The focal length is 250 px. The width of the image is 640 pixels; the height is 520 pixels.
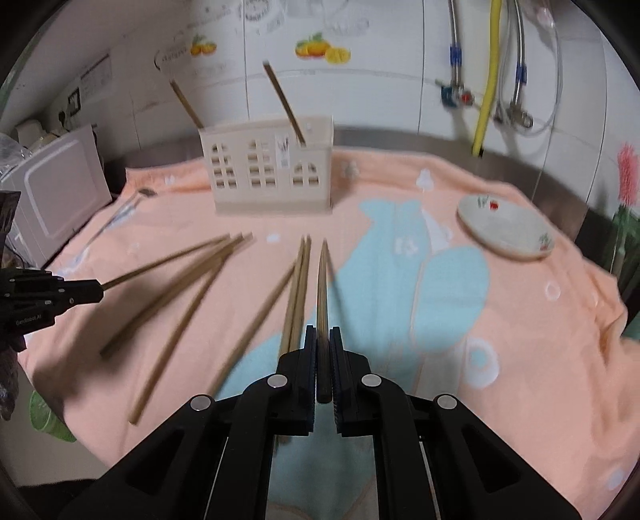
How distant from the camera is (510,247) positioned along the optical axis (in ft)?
0.852

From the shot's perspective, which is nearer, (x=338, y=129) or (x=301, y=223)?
(x=301, y=223)

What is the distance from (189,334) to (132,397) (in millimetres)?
86

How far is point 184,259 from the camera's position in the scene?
0.945 ft

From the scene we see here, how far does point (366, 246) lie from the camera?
306 millimetres

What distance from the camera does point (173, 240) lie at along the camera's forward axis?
0.322 metres

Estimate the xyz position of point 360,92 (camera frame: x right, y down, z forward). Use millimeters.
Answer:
(74, -326, 355)

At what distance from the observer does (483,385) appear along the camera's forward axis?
158mm

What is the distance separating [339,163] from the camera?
0.426 metres

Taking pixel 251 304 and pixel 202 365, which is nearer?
pixel 202 365

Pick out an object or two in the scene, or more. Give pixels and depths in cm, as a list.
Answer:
- small plate (506, 226): 33.3 cm

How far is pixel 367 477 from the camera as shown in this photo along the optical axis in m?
0.117

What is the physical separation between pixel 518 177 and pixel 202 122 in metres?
0.688

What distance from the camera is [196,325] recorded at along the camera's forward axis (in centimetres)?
21.2

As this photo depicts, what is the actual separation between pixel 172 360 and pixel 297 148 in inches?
11.34

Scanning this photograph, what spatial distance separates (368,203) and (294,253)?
0.175 meters

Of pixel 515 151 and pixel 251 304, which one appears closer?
pixel 251 304

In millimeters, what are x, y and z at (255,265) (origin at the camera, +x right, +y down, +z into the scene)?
(-74, -7, 278)
